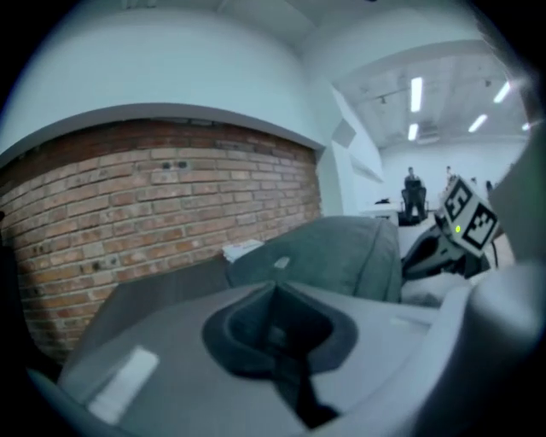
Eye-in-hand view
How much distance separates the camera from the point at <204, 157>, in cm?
53.0 centimeters

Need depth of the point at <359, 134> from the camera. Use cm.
197.1 centimeters

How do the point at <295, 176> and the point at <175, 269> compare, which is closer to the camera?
the point at <175, 269>

